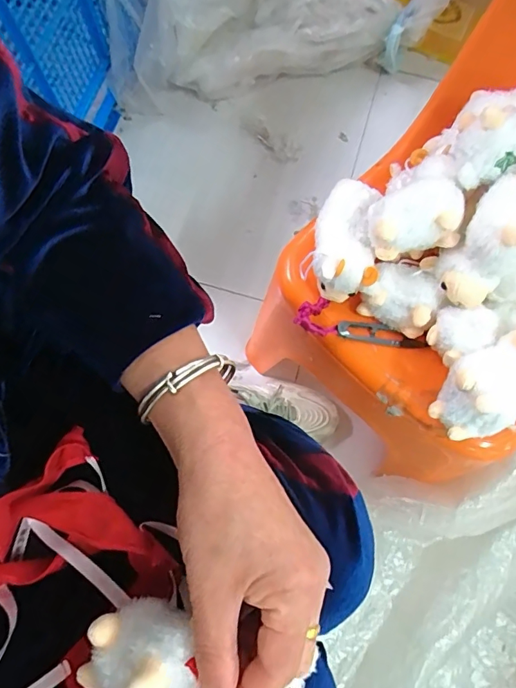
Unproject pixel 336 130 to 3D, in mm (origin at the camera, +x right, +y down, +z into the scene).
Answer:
(160, -433, 935)

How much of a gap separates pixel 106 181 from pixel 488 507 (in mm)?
535

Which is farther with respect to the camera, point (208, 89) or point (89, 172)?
point (208, 89)

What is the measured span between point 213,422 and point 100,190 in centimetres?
17.6

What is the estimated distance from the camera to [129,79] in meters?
0.919

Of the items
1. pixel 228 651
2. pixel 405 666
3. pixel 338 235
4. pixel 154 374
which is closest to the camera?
pixel 228 651

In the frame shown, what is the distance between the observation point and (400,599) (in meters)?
0.592

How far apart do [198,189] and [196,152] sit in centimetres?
7.7

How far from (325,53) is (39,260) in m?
0.817

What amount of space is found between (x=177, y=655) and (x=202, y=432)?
0.376ft

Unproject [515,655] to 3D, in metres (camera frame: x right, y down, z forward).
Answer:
(0.381, 0.459, 0.678)

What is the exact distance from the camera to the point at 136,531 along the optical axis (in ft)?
1.032

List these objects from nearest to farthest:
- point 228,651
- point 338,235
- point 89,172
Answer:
point 228,651, point 89,172, point 338,235

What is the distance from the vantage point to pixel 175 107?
0.942 meters

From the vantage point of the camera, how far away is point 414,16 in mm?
882

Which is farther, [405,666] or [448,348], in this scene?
[405,666]

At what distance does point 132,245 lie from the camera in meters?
0.300

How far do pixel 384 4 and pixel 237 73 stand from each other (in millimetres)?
309

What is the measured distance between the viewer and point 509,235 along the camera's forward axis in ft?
1.219

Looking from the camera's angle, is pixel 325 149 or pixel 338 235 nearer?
pixel 338 235

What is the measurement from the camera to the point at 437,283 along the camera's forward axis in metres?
0.437

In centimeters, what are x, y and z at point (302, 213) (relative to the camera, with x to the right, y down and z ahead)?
(8.6, -25.1, 89.2)

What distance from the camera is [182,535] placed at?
0.245 m
